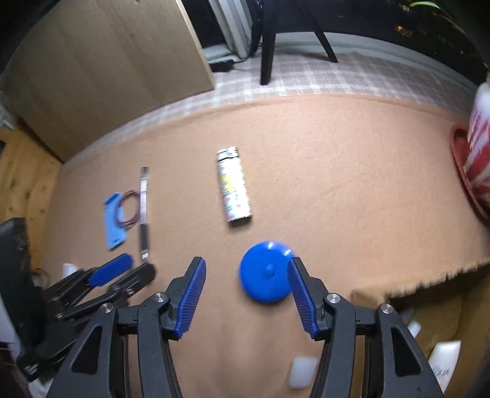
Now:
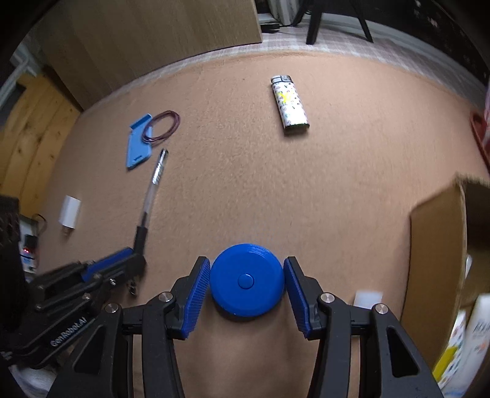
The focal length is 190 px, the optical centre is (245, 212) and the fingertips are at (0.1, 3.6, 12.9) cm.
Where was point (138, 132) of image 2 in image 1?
[111, 211]
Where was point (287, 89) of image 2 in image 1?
[231, 169]
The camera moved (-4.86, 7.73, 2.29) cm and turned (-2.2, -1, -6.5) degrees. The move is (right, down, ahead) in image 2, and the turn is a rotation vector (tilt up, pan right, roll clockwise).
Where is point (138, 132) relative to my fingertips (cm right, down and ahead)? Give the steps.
Match in image 1: (111, 211)
Lens distortion: too large to triangulate
Estimated depth ~ 21.4 cm
Right of the camera ~ -14.9 cm
Down from the camera ~ -11.0 cm
From the fingertips = (right, down, depth) - fingertips = (-14.9, -11.0, 21.4) - (0.1, 3.6, 12.9) = (-15.0, -14.6, 8.5) cm
Between the fingers? no
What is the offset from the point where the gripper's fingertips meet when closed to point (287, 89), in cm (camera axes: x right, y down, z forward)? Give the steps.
Match in image 1: (231, 169)
Lens distortion: too large to triangulate
Estimated depth ~ 16.6 cm
Right of the camera ~ 4.4 cm
Down from the camera ~ -13.0 cm
From the fingertips = (right, down, depth) - fingertips = (4.4, -13.0, 16.6) - (0.1, 3.6, 12.9) = (4.3, -16.6, 3.7) cm
Between the fingers? no
